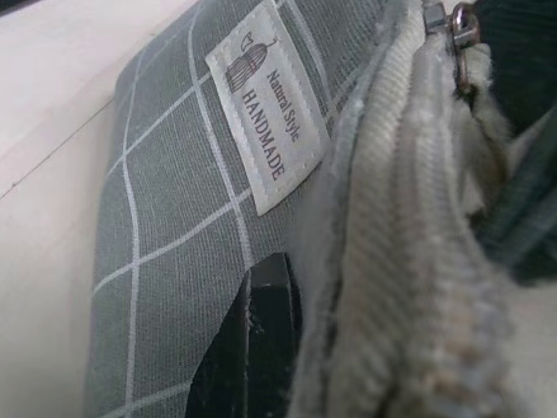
is the spot at pixel 137,358 behind the spot at pixel 377,210 depth-wise
(1) No (2) Yes
2
What depth does the camera see the spot at pixel 231,234 at?
(1) 118 millimetres (2) 50 millimetres (3) 76 millimetres (4) 32 millimetres
1
Find the depth of the spot at pixel 78,20.
(1) 281 millimetres (2) 136 millimetres
1
Camera-wise, the small white label at 267,121 or the spot at pixel 14,150, which is closer?
(1) the spot at pixel 14,150 (2) the small white label at 267,121
2
Compare the depth of the spot at pixel 55,179 and the spot at pixel 10,310. Which is farther?
(1) the spot at pixel 55,179 (2) the spot at pixel 10,310
1
